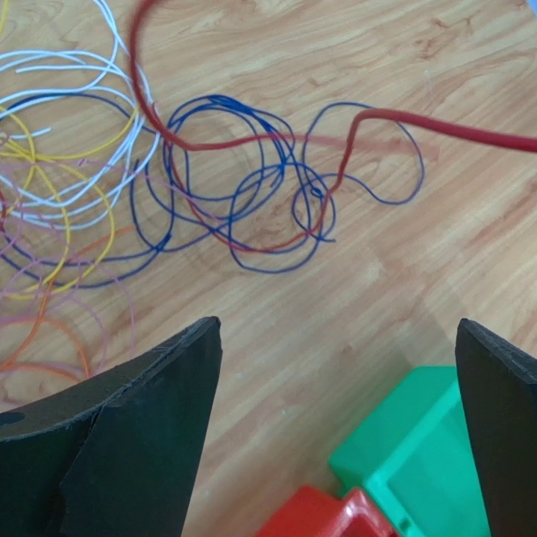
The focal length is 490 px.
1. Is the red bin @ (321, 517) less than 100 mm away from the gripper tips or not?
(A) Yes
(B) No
B
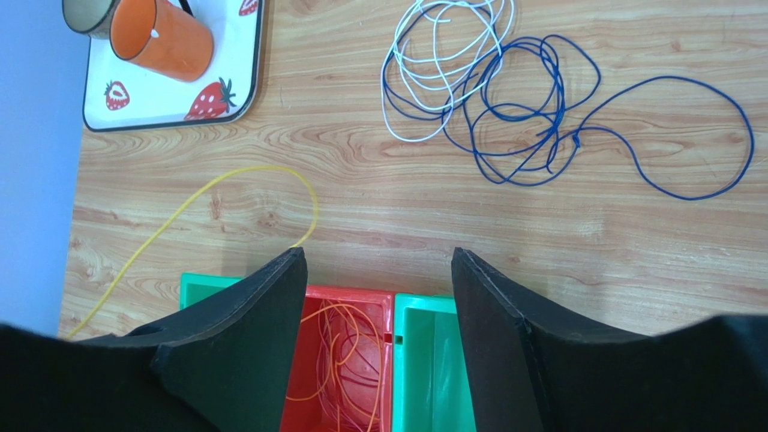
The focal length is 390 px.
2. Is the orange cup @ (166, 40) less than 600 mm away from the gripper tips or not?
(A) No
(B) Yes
B
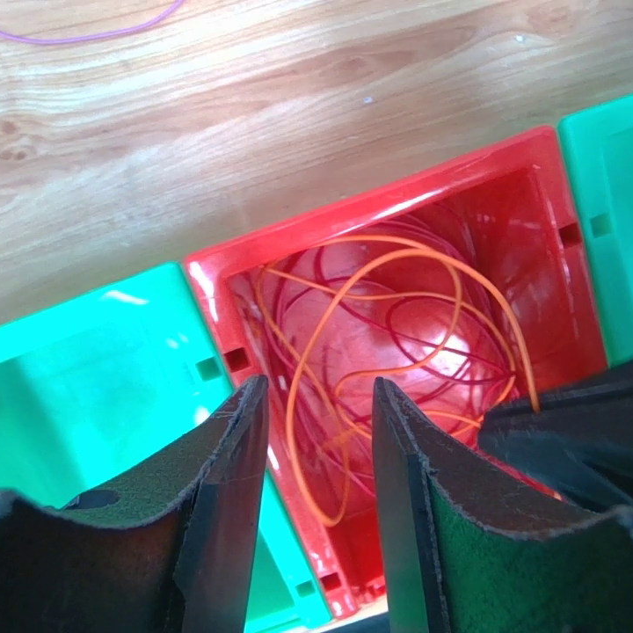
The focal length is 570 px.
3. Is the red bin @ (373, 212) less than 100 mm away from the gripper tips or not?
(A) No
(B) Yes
B
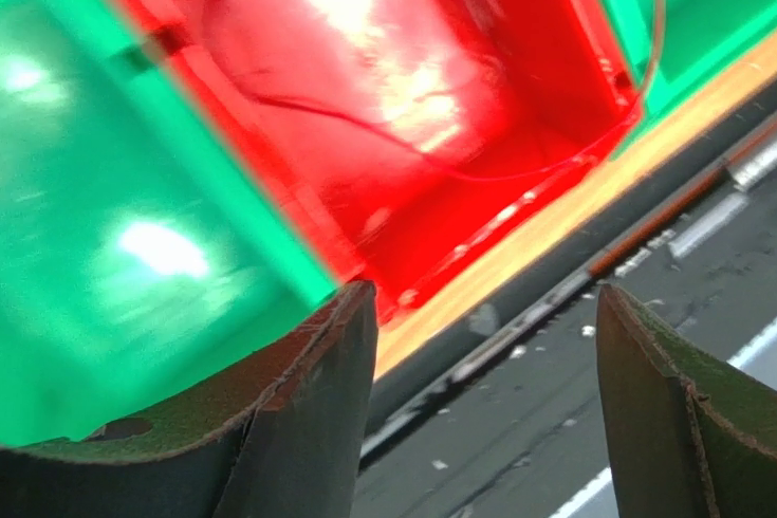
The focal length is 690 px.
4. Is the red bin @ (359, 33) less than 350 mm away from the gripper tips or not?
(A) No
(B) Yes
B
